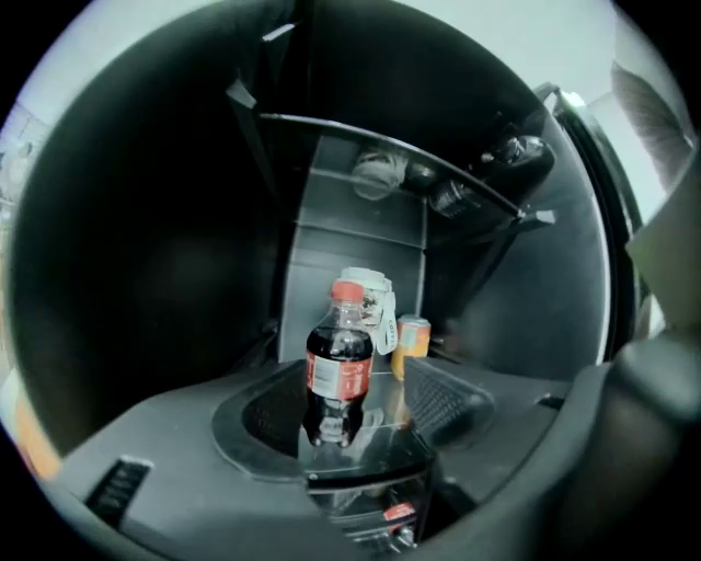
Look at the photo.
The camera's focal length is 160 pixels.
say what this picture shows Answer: A wide-angle wrist view into a dark, fridge-like compartment with glass shelves, holding a cola bottle, a white-lidded container and an orange can.
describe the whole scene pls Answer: Fisheye view from a gripper into a dark compartment that looks like a small fridge, with glass shelves. A cola bottle stands in front, with a white-lidded container and an orange can behind it. More items sit on the upper shelf, and grey gripper parts fill the lower foreground.
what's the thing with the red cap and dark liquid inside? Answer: A plastic bottle of cola.
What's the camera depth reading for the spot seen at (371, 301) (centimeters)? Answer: 24.3 centimetres.
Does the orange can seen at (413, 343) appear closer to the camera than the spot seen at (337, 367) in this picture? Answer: No.
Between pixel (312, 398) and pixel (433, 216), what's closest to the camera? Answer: Pixel (312, 398).
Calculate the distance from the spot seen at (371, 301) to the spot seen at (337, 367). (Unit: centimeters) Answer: 13.8 centimetres.
